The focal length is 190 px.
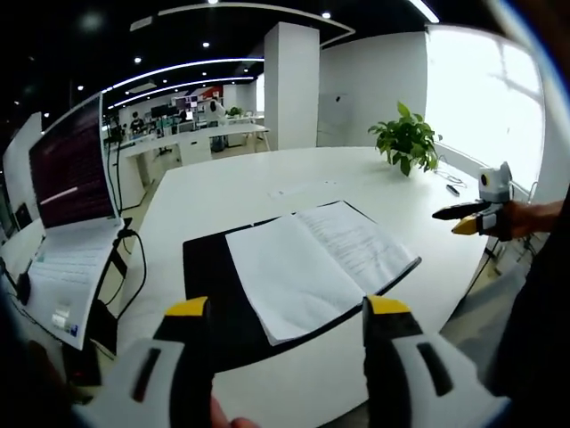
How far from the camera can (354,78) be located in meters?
2.420

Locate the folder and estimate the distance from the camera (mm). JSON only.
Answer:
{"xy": [214, 268], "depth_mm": 350}

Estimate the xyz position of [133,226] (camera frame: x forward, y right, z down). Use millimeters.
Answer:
(1644, -1803, 146)

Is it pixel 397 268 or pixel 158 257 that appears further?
pixel 158 257

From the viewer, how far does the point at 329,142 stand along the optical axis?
3496 millimetres

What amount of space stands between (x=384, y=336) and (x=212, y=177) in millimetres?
840

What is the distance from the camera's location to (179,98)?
3.537 m

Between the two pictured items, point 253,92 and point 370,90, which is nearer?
point 370,90

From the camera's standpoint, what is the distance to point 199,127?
382.4cm

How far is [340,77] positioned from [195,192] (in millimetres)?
3403

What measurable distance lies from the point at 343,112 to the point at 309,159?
2587 millimetres

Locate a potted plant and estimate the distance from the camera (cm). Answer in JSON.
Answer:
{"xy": [409, 143], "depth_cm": 73.5}

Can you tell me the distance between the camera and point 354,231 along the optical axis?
445 mm

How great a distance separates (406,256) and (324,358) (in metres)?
0.278

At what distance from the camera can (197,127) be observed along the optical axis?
11.881 ft

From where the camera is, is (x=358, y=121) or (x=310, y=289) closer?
(x=310, y=289)

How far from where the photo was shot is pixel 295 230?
0.450m

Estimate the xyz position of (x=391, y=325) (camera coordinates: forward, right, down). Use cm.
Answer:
(6.7, 4.9, 5.2)

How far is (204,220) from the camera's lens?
1.627 feet
